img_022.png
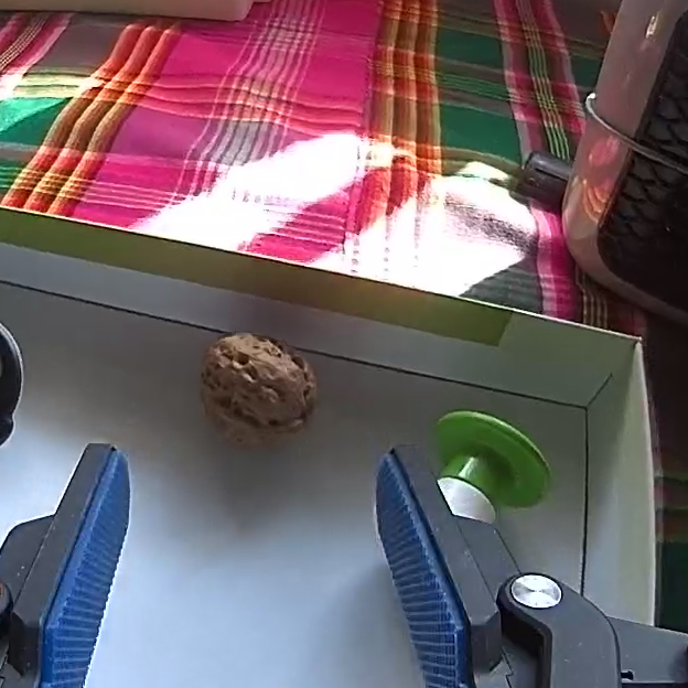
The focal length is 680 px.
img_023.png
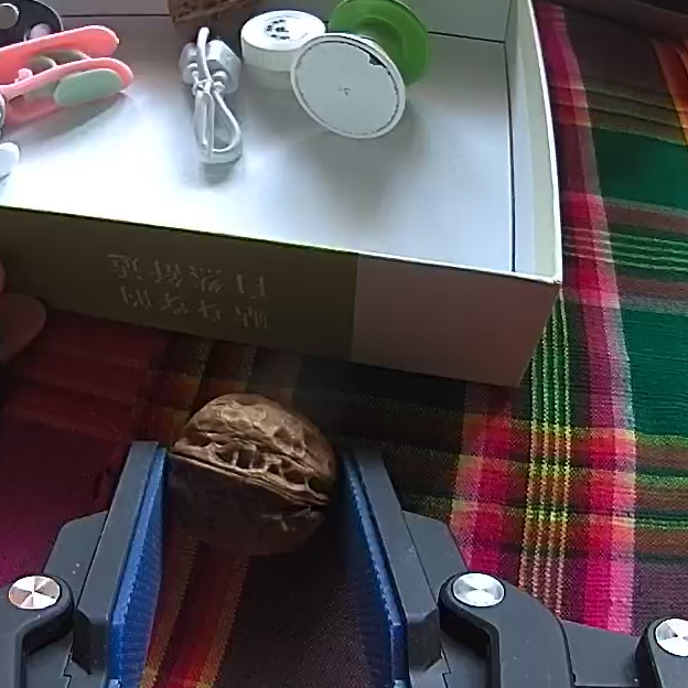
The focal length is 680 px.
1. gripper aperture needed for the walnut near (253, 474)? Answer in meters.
0.029 meters
